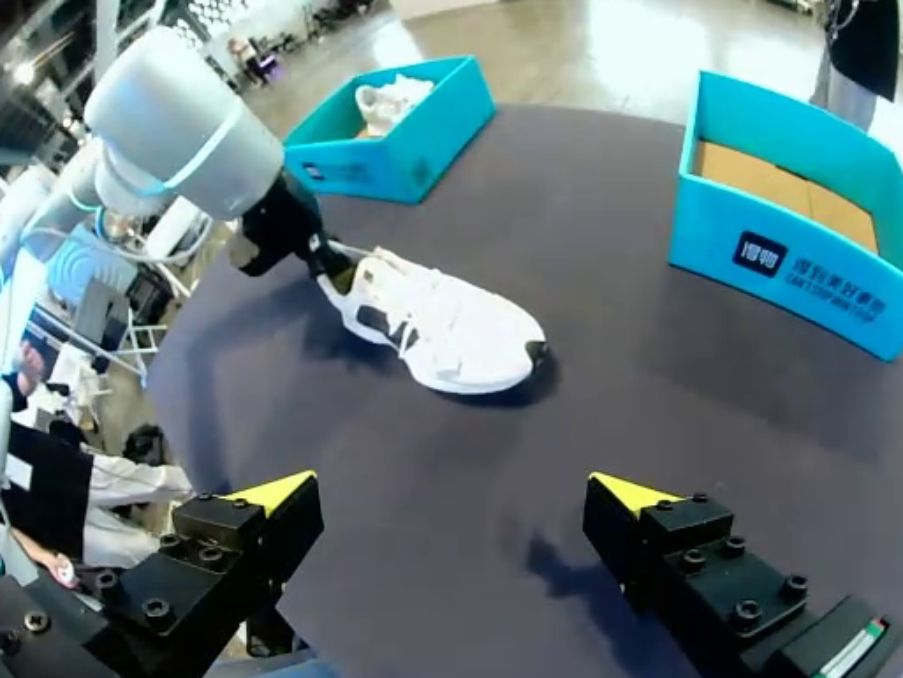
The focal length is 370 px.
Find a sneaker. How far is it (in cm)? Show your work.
Pixel: (437, 323)
Endpoints: (408, 370), (448, 274)
Span in the image = √((448 - 408)² + (370 - 274)²) = 104 px
Real span ≈ 11.1 cm
Depth = focal length × real span / span in the image = 370 × 11.1 / 104 = 39.5 cm
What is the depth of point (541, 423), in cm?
37.5
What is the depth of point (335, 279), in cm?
40.1
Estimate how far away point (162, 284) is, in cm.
278.5
